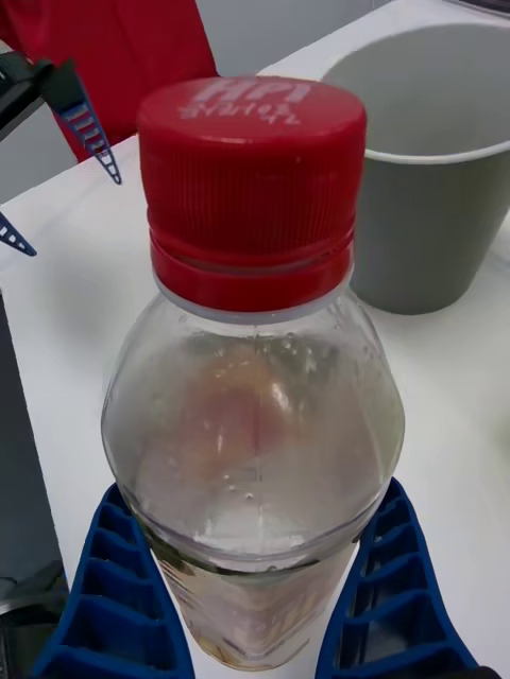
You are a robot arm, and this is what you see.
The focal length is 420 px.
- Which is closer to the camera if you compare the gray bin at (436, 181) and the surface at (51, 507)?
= gray bin at (436, 181)
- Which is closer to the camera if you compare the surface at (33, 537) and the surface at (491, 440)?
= surface at (491, 440)
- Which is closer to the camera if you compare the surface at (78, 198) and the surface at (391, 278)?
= surface at (391, 278)
